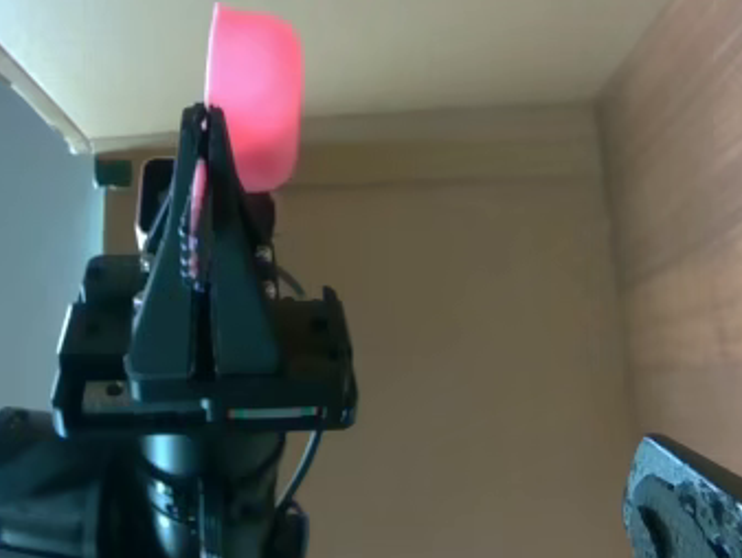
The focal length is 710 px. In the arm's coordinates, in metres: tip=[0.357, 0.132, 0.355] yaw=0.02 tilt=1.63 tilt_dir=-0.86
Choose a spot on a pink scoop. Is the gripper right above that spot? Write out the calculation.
Pink scoop: at (255, 47)
Going straight down, the gripper lands: right of the picture
Error right in the picture ≈ 0.108 m (measured parallel to the ground, though from here the point appears left of the landing spot)
Error up in the picture ≈ -0.154 m
Picture right, in the arm's axes = (cos(yaw), sin(yaw)) = (cos(0.02), sin(0.02)) = (1.000, 0.020)
Picture up, in the arm's axes = (-sin(yaw), cos(yaw)) = (-0.020, 1.000)
Move = error right * picture right + error up * picture up = 0.108 * (1.000, 0.020) + (-0.154) * (-0.020, 1.000) = (0.111, -0.152) m
New position = tip + move = (0.357, 0.132) + (0.111, -0.152) = (0.468, -0.020) m
Distance to move = sqrt(0.111^2 + (-0.152)^2) = 0.188 m
Lined up (within 0.02 m)? 0.188 >= 0.02, so no
